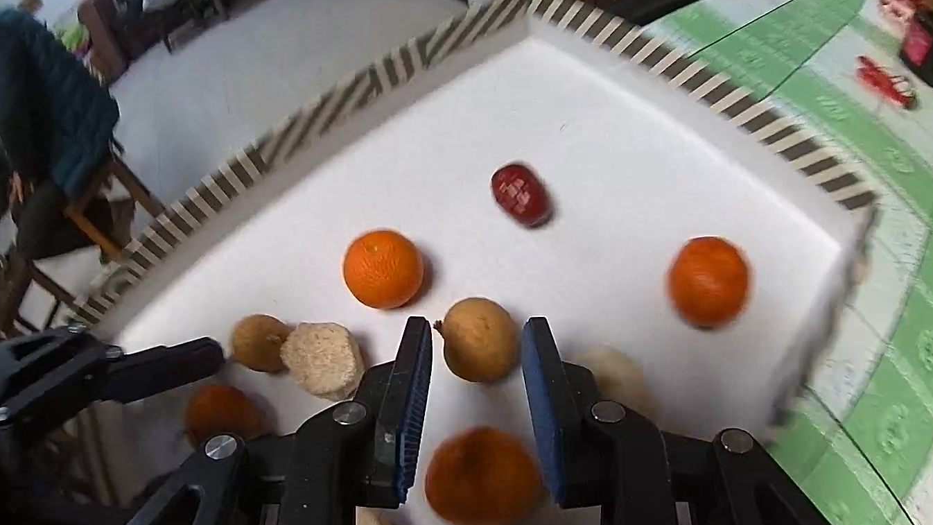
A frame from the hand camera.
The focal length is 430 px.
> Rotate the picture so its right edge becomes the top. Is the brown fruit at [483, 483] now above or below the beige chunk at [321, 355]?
above
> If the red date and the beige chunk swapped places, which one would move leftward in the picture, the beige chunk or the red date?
the red date
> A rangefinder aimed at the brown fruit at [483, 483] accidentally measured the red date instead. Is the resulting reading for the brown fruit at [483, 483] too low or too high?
too high
